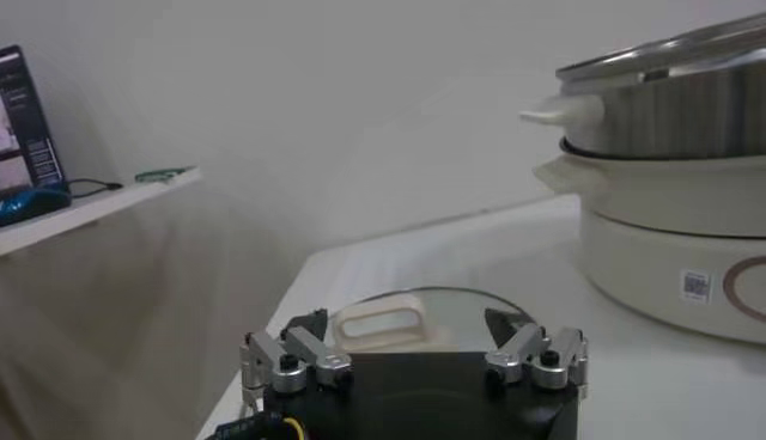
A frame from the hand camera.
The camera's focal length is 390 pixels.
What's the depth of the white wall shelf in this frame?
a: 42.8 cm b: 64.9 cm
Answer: a
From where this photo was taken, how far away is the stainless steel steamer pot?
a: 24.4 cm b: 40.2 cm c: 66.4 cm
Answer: a
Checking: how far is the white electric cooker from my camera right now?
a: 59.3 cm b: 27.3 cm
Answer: b
